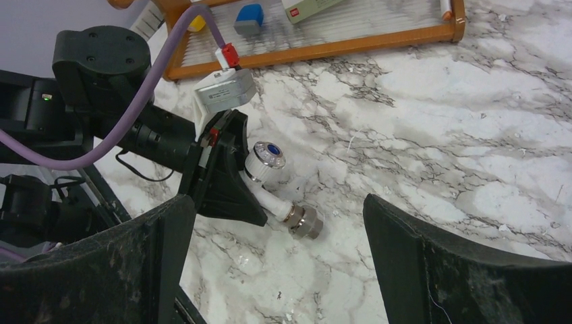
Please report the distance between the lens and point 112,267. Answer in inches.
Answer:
3.2 inches
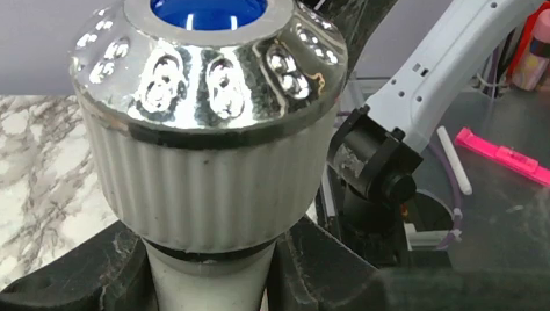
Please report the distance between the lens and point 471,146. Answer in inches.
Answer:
27.9 inches
